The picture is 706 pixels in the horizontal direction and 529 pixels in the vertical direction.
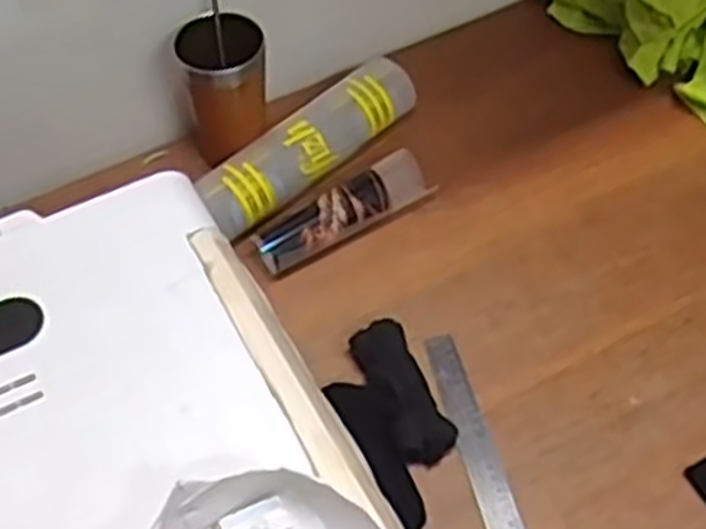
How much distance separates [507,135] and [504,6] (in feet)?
0.61

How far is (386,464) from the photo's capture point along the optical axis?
31.15 inches

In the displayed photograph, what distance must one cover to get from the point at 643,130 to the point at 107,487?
26.43 inches

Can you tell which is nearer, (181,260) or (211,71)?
(181,260)

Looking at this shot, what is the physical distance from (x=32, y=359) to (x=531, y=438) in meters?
0.41

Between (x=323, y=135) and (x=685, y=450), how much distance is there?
1.475ft

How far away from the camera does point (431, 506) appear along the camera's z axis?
775 millimetres

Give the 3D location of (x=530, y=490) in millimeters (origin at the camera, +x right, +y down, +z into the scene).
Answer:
(142, 181, 782)

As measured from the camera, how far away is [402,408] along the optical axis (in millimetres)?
800

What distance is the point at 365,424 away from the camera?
2.661 feet

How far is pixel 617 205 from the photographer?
0.95 meters

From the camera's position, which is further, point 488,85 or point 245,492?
point 488,85

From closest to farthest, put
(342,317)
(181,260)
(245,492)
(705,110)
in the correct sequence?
(245,492) → (181,260) → (342,317) → (705,110)

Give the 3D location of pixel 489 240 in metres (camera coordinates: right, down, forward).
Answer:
(0.131, -0.023, 0.935)

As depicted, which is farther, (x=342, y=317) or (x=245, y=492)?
(x=342, y=317)

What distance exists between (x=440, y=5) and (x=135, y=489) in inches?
27.46

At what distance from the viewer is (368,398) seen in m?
0.82

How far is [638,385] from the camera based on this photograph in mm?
839

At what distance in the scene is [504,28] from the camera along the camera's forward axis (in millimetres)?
1075

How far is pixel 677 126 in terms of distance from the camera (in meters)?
1.02

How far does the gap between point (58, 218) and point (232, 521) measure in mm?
274

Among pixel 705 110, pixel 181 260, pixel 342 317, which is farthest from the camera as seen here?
pixel 705 110

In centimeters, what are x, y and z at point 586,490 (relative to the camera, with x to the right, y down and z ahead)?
(18.7, 18.2, 78.4)
